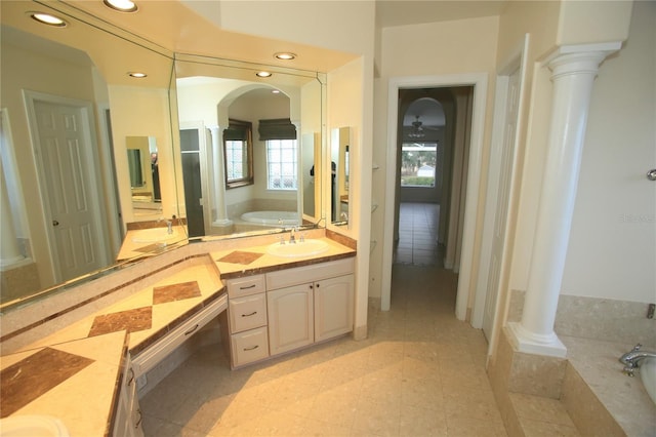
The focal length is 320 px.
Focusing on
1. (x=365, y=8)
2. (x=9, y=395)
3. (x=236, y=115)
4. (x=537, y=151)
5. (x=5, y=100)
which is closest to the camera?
(x=9, y=395)

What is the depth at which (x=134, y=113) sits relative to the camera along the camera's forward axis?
6.64 ft

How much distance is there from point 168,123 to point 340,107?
51.8 inches

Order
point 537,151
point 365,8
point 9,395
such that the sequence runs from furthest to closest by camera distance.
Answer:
point 365,8 > point 537,151 > point 9,395

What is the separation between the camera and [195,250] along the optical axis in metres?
2.46

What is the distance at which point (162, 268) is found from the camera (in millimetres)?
2188

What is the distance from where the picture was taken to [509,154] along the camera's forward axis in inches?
94.4

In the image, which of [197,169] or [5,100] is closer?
[5,100]

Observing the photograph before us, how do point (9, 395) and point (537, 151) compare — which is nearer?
point (9, 395)

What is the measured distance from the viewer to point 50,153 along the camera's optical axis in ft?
5.06

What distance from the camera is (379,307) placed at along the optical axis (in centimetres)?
331

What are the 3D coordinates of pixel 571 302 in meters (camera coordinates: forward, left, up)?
(2.00, -1.54, -0.53)

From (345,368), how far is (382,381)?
29 centimetres

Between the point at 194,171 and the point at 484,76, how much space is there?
249cm

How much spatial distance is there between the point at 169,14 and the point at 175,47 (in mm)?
538

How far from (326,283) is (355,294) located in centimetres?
32

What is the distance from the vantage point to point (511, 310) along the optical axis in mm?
2061

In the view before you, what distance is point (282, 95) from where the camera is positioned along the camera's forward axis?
278 centimetres

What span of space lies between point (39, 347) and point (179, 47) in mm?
1875

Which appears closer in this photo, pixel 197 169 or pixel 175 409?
pixel 175 409

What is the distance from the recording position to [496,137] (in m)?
2.62

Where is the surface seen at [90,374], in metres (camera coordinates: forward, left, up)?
(1.19, 0.89, -0.58)

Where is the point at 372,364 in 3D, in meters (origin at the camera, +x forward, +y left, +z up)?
(2.45, -0.34, -1.13)
